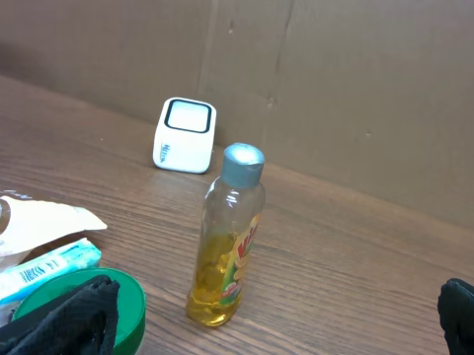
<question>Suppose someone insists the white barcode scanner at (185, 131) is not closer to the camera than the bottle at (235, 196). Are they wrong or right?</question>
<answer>Right.</answer>
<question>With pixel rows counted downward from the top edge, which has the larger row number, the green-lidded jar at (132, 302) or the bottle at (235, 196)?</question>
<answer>The green-lidded jar.</answer>
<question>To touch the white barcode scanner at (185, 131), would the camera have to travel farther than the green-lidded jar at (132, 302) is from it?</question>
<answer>Yes.</answer>
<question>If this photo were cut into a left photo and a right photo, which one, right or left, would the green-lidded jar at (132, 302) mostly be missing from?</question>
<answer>Right.</answer>
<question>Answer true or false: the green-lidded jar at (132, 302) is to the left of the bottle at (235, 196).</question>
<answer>True.</answer>
